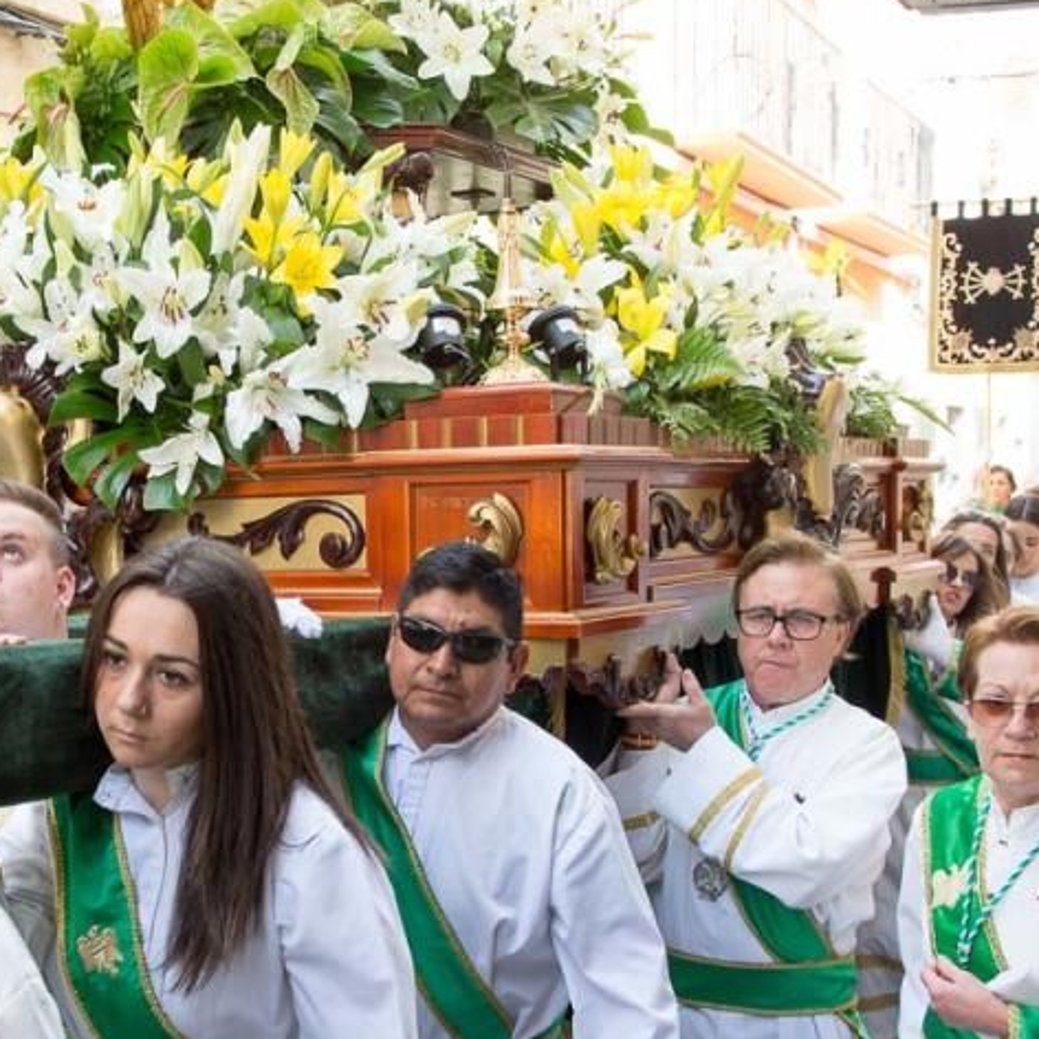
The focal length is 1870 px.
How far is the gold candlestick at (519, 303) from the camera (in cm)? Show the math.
Edge pixels: (502, 201), (533, 383)
Actual span ≈ 34.0 cm
Span in pixels = √((533 − 502)² + (383 − 201)²) = 185 px
Distance from the camera = focal length × actual span / span in pixels = 1870 × 34.0 / 185 = 343.7 cm
